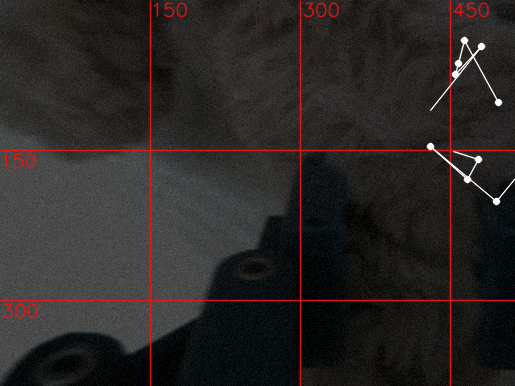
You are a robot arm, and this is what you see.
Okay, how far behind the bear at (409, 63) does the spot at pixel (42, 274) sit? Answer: Around 112 millimeters
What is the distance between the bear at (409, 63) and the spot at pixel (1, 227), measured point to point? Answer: Around 181 millimeters
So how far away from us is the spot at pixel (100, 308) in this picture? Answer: Around 189 millimeters
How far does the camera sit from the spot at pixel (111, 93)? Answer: Around 161 millimeters
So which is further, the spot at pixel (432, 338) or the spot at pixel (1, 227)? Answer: The spot at pixel (1, 227)
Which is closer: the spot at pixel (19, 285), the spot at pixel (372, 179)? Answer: The spot at pixel (372, 179)
